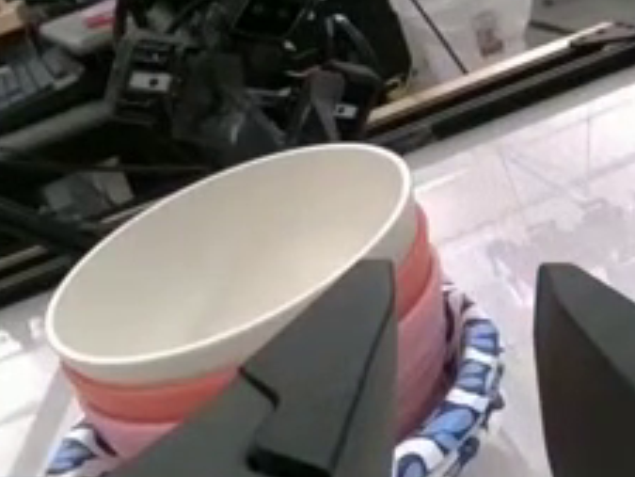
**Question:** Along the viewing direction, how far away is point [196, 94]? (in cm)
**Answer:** 54.2

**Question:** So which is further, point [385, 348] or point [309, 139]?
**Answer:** point [309, 139]

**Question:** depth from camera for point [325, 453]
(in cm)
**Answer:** 6.5

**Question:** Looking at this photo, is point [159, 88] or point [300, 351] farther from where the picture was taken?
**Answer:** point [159, 88]

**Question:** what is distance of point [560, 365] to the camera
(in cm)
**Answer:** 9.2

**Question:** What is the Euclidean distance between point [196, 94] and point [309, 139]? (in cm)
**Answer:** 8.1

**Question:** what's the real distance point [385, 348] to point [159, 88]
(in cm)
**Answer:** 47.2

